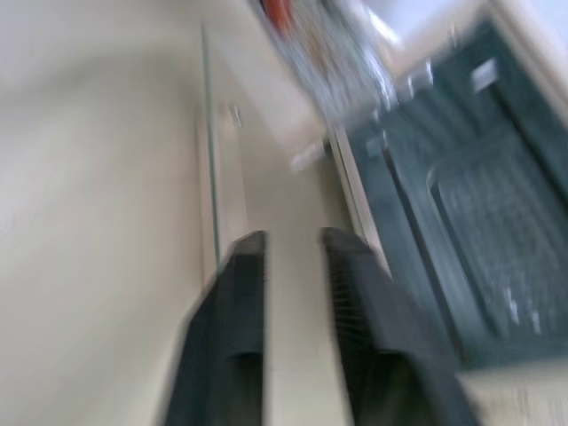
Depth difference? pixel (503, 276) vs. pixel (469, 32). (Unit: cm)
Around 5.5 centimeters.
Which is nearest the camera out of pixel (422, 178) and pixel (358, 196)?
Pixel (358, 196).
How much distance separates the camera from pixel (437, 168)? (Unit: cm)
Around 36.5 centimeters.
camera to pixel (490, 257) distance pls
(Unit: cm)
Around 32.8 centimeters.
